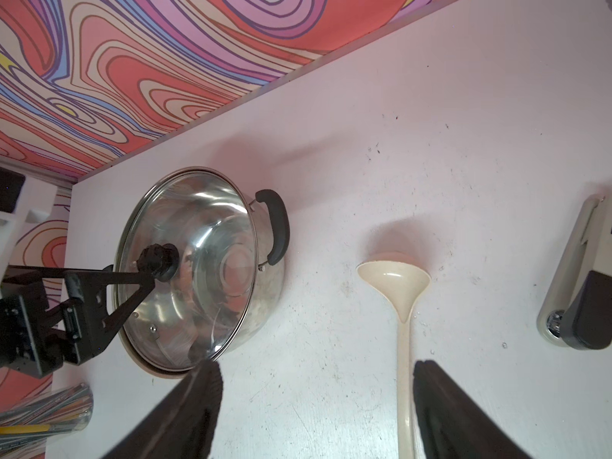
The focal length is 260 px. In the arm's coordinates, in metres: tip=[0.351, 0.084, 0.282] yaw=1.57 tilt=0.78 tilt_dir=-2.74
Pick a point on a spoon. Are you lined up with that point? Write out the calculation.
Spoon: at (394, 274)
Where the gripper would land if lowered vertically: (395, 319)
Error right in the image ≈ 0.004 m
Error up in the image ≈ 0.053 m
Image right, in the arm's axes = (cos(yaw), sin(yaw)) = (cos(1.57), sin(1.57)) = (0.001, 1.000)
Image up, in the arm's axes = (-sin(yaw), cos(yaw)) = (-1.000, 0.001)
Move = error right × image right + error up × image up = 0.004 × (0.001, 1.000) + 0.053 × (-1.000, 0.001) = (-0.053, 0.004) m
Goal = tip + move = (0.351, 0.084) + (-0.053, 0.004) = (0.298, 0.088) m
Distance to move = √((-0.053)² + 0.004²) = 0.053 m
Lined up (within 0.02 m)? 0.053 ≥ 0.02, so no
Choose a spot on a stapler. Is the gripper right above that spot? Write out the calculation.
Stapler: at (587, 278)
Where the gripper would land if lowered vertically: (395, 319)
Error right in the image ≈ 0.180 m
Error up in the image ≈ 0.045 m
Image right, in the arm's axes = (cos(yaw), sin(yaw)) = (cos(1.57), sin(1.57)) = (0.001, 1.000)
Image up, in the arm's axes = (-sin(yaw), cos(yaw)) = (-1.000, 0.001)
Move = error right × image right + error up × image up = 0.180 × (0.001, 1.000) + 0.045 × (-1.000, 0.001) = (-0.045, 0.180) m
Goal = tip + move = (0.351, 0.084) + (-0.045, 0.180) = (0.306, 0.264) m
Distance to move = √((-0.045)² + 0.180²) = 0.186 m
Lined up (within 0.02 m)? 0.186 ≥ 0.02, so no
